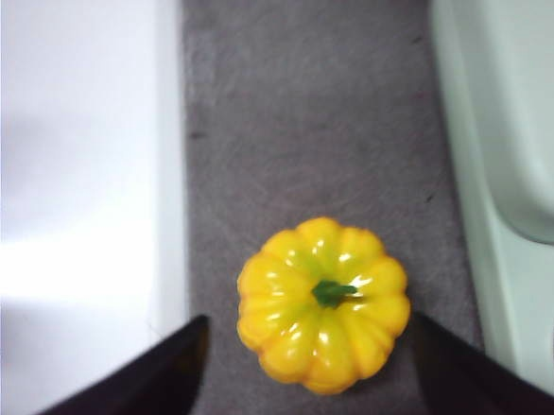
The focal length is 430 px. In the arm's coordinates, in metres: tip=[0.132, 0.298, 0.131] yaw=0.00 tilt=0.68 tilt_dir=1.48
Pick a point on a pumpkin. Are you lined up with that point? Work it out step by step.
Pumpkin: at (323, 302)
Going straight down, the gripper lands at: (301, 337)
Gap right in the image: about 0.010 m
Gap up in the image: about 0.014 m
Image right, in the arm's axes = (cos(yaw), sin(yaw)) = (cos(0.00), sin(0.00)) = (1.000, 0.000)
Image up, in the arm's axes = (-sin(yaw), cos(yaw)) = (0.000, 1.000)
Move = gap right * image right + gap up * image up = 0.010 * (1.000, 0.000) + 0.014 * (0.000, 1.000) = (0.010, 0.014) m
New position = tip + move = (0.132, 0.298) + (0.010, 0.014) = (0.142, 0.312) m
Distance to move = sqrt(0.010^2 + 0.014^2) = 0.017 m
Lined up (within 0.02 m)? 0.017 < 0.02, so yes
